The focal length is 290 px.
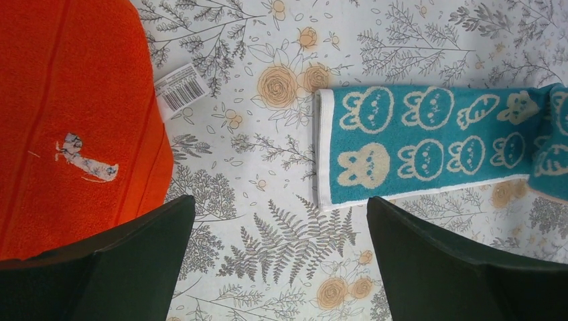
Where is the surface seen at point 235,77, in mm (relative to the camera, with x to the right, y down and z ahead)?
(-44, -76, 256)

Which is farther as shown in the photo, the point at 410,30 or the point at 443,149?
the point at 443,149

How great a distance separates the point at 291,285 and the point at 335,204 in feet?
0.33

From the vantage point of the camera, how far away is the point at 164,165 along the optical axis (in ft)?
0.78

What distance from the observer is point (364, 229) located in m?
0.33

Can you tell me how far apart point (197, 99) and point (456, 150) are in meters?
0.31

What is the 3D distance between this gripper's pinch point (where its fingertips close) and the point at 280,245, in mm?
163

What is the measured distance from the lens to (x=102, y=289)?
7.4 centimetres

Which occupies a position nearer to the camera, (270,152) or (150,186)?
(150,186)

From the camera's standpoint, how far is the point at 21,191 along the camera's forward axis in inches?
7.70

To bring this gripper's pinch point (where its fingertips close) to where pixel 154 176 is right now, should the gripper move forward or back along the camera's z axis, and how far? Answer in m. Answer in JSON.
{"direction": "forward", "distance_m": 0.088}

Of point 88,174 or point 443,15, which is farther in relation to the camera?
point 443,15

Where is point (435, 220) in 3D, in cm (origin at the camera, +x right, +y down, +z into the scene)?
(19.5, 7.5, 37.2)

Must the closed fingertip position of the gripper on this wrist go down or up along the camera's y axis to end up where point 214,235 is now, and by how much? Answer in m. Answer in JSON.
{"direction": "down", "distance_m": 0.048}

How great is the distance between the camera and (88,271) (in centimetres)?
6.9

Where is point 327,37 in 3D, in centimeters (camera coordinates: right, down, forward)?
(4.1, -12.3, 28.1)

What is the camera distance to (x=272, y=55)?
0.869 ft

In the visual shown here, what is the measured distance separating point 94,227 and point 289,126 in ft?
0.62

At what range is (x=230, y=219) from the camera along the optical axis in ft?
0.90

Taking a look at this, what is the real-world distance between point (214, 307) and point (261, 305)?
49 mm

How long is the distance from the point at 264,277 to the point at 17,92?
256 mm

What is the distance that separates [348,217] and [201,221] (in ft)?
0.52

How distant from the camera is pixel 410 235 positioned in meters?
0.10

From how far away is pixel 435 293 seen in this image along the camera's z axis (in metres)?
0.08

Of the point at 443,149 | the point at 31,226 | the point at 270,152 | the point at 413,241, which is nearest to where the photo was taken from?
the point at 413,241

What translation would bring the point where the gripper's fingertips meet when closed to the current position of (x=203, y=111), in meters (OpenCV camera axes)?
(-0.068, -0.065, 0.102)

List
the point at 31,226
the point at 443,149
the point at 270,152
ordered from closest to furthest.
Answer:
1. the point at 31,226
2. the point at 270,152
3. the point at 443,149
